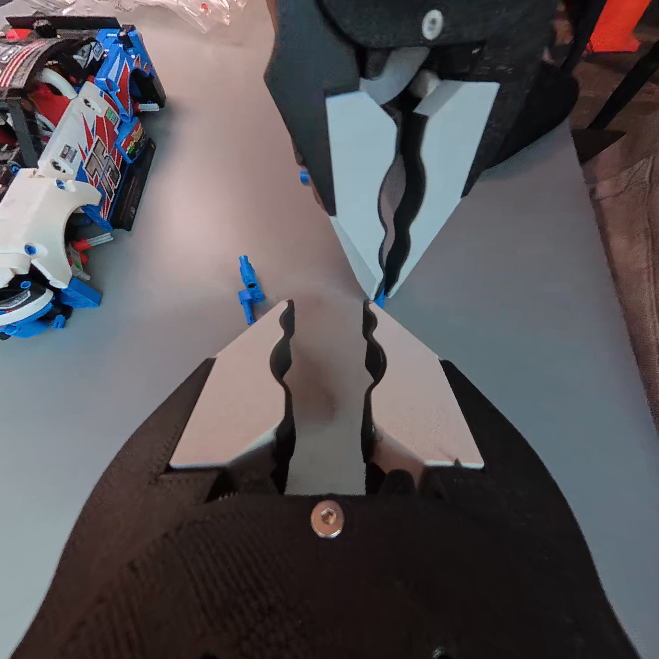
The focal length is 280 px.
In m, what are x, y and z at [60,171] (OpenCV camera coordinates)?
(-0.170, -0.099, 0.174)

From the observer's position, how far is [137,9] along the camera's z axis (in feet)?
1.122

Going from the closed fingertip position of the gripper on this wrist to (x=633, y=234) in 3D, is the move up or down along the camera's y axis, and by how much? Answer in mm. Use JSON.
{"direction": "up", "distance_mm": 51}

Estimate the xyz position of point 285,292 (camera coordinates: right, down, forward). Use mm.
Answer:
(-30, -25, 189)

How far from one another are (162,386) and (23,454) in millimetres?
74

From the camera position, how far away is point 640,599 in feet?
0.412

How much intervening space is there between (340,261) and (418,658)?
187 mm

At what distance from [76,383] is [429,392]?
7.73 inches

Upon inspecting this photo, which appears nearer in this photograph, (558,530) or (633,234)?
(558,530)

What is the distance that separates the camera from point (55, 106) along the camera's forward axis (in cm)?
18.8

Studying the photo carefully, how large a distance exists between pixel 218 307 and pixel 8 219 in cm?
11.6

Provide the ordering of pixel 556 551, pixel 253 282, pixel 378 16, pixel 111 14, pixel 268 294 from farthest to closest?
pixel 111 14
pixel 268 294
pixel 253 282
pixel 378 16
pixel 556 551

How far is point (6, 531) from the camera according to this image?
133 mm

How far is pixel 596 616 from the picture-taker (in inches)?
1.68

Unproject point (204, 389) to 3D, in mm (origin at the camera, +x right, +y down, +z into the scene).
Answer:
(-37, 18, 82)

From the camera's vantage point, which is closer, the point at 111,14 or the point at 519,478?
the point at 519,478

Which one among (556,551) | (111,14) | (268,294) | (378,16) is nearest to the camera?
(556,551)

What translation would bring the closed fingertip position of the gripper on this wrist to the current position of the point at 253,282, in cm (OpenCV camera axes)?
(-4.6, -1.4, 1.4)

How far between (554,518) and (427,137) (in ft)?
0.403

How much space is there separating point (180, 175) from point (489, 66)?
0.230 meters

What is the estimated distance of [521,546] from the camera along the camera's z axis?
1.97 inches

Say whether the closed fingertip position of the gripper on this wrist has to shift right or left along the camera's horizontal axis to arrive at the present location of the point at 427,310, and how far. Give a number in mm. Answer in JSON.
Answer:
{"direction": "right", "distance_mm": 65}

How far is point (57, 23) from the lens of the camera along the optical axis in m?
0.226

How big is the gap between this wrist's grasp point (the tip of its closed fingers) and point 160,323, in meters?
0.113

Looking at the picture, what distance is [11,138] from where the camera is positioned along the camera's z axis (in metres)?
0.226

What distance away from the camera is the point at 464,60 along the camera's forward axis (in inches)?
3.72
